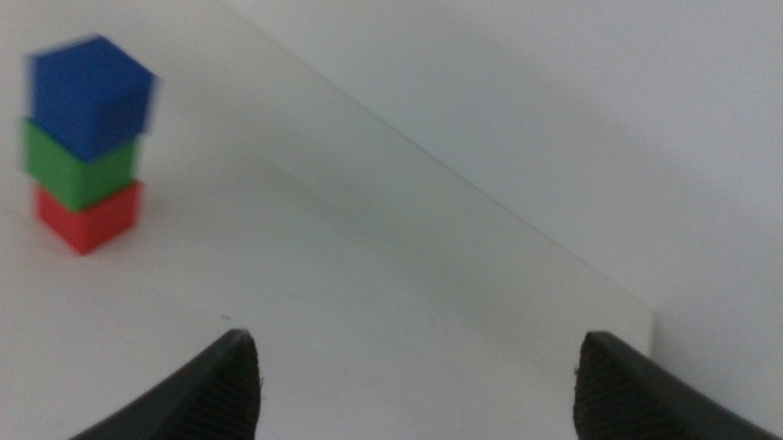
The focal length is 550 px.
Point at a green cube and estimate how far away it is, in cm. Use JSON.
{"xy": [80, 182], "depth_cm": 36.7}
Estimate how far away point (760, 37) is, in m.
0.48
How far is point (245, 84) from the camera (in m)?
0.62
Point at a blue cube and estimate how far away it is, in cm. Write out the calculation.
Position in the image: (91, 81)
Edges: (54, 138), (121, 50)
Apparent span = sqrt((121 - 54)**2 + (138 - 50)**2) = 111 px
True span ~ 7.0 cm
Distance from the camera = focal length * true span / apparent span = 550 * 7.0 / 111 = 34.7 cm
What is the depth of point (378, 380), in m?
0.45
